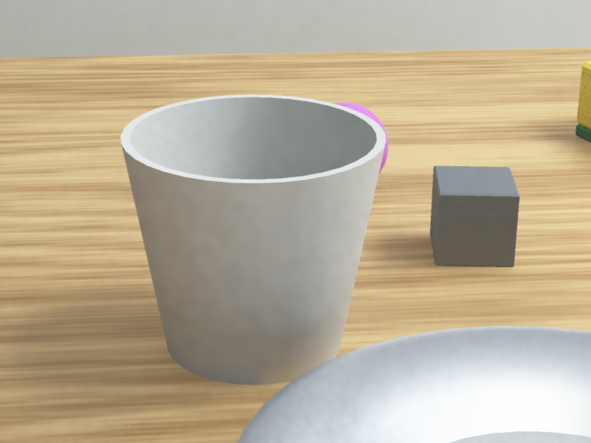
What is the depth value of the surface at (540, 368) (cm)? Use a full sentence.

Looking through the camera, the surface at (540, 368) is about 43.3 cm away.

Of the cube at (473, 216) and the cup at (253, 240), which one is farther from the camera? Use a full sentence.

Of the two, the cup at (253, 240) and the cube at (473, 216), the farther is the cube.

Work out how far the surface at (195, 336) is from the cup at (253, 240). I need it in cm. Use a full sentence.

A string stretched from the surface at (195, 336) to the cup at (253, 240) would measure 4.7 cm.

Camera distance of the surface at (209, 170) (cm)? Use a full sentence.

From the look of it, the surface at (209, 170) is 48.5 cm from the camera.

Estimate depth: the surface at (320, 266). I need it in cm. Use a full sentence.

Seen from the camera, the surface at (320, 266) lies at a depth of 43.1 cm.

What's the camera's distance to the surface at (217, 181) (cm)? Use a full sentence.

Along the camera's viewing axis, the surface at (217, 181) is 40.7 cm out.

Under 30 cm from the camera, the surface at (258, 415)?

nope

